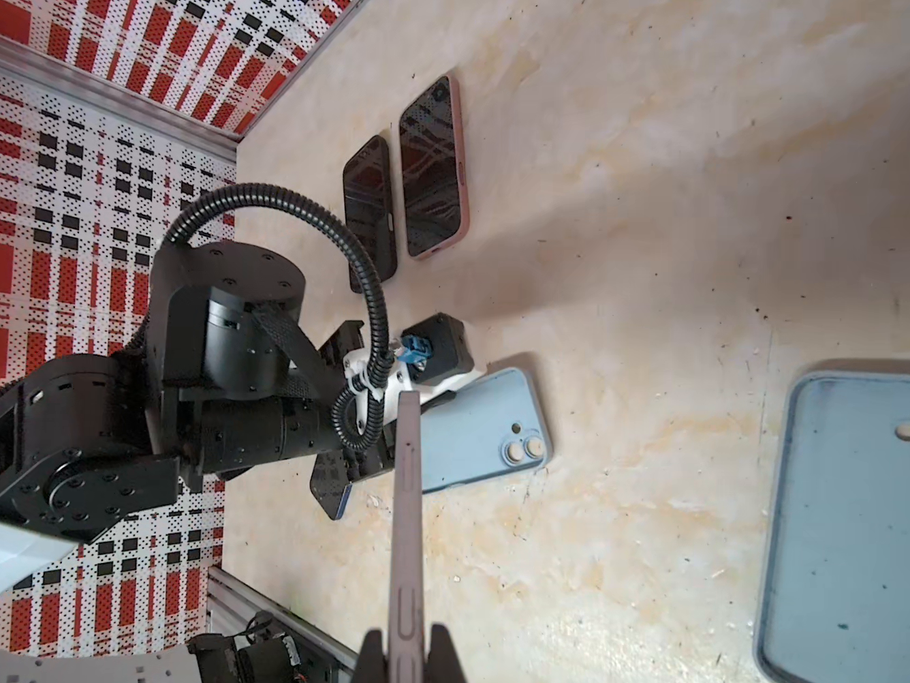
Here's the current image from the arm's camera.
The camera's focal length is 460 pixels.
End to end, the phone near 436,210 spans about 15 centimeters.
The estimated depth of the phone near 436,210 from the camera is 42 centimeters.
